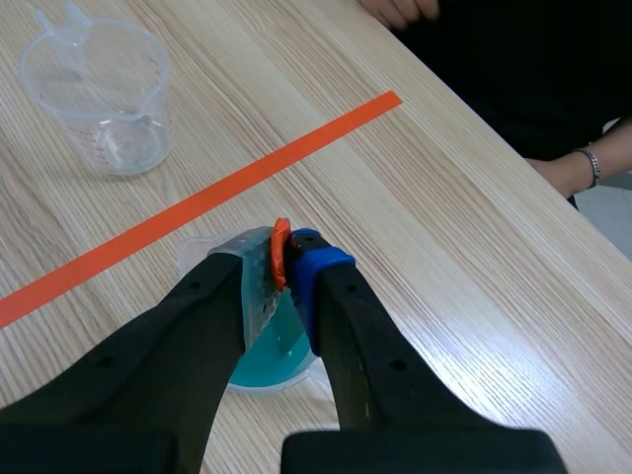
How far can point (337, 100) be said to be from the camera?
394 millimetres

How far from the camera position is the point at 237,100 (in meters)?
0.375

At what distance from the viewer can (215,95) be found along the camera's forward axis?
374mm

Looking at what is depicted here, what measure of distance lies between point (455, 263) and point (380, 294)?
0.077 meters

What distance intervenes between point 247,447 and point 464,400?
0.163 metres

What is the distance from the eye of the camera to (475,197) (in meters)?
0.372

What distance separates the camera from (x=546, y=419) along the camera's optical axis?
29.7 centimetres

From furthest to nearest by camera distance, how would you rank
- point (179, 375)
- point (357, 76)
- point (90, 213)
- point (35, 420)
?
point (357, 76)
point (90, 213)
point (179, 375)
point (35, 420)

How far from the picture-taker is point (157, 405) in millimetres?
68

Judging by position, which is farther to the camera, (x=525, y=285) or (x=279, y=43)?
(x=279, y=43)

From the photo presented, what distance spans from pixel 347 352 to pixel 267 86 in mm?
360

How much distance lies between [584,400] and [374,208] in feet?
0.758

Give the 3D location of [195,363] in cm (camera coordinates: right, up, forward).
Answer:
(-2.7, -2.7, 8.1)

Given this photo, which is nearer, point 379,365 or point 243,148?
point 379,365

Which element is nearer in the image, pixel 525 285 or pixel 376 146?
pixel 525 285

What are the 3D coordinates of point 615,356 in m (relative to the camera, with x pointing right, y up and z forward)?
(0.252, -0.105, 0.327)

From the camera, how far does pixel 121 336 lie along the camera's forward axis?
0.228 ft

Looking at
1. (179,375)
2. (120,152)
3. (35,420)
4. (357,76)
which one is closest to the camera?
(35,420)

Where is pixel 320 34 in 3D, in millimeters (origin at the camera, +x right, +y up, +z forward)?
(-2, 225, 430)

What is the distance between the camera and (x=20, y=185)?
307mm

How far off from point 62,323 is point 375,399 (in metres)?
0.289

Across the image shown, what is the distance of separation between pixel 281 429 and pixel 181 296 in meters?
0.219

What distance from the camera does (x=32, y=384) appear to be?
253mm
